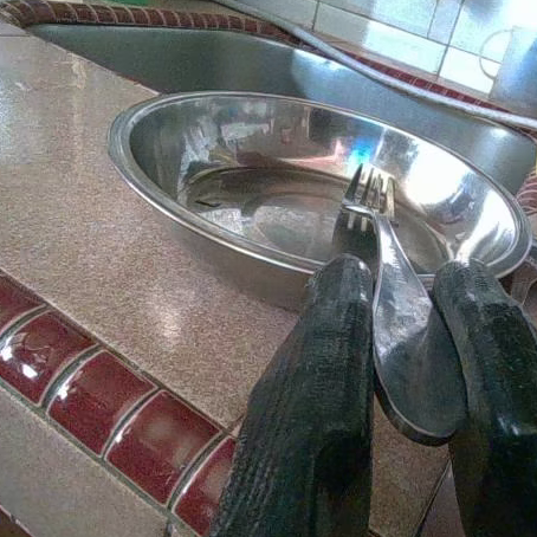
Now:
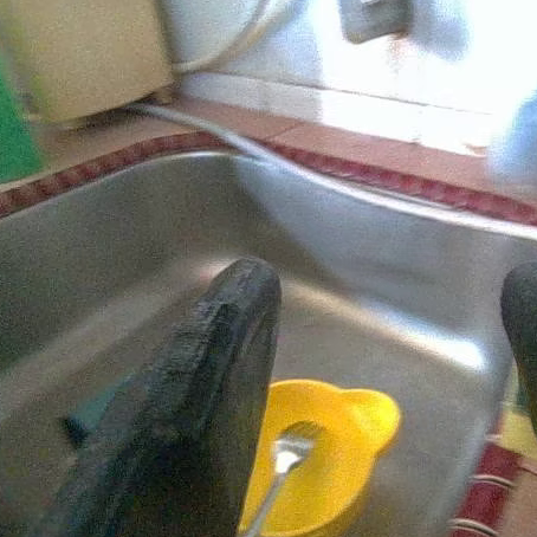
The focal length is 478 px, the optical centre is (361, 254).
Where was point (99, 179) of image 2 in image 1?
[192, 28]
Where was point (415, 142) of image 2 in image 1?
[436, 73]
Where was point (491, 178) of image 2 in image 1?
[497, 96]
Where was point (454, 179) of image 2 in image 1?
[470, 94]
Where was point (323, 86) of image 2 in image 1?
[370, 17]
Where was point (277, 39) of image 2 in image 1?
out of view
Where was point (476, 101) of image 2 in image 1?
[488, 48]
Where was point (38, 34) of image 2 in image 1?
out of view
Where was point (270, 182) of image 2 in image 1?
[323, 73]
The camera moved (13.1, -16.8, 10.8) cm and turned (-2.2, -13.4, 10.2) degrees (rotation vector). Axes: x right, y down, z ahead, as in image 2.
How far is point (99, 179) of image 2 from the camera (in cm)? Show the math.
In image 1: (192, 28)
Lens distortion: small
Corrected for the turn = (192, 28) rotated by (2.2, 13.4, -10.2) degrees = (271, 43)
Parallax in x = 271 - 99 = 172 px
Pixels from centre = 271 - 361 = -90 px
Depth = (focal length * move right - pixels from centre * move ahead) / parallax = (478 * 13.1 - (-90) * 10.8) / 172 = (6261.8 - (-972)) / 172 = 7233.8 / 172 = 42.1 cm
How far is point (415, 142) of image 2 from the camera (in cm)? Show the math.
In image 1: (436, 73)
Lens distortion: small
Corrected for the turn = (436, 73) rotated by (2.2, 13.4, -10.2) degrees = (520, 18)
Parallax in y = 18 - 142 = -124 px
Pixels from centre = 18 - 254 = -236 px
Depth = (focal length * move down - pixels from centre * move ahead) / parallax = (478 * (-16.8) - (-236) * 10.8) / (-124) = (-8030.4 - (-2548.8)) / (-124) = -5481.6 / (-124) = 44.2 cm
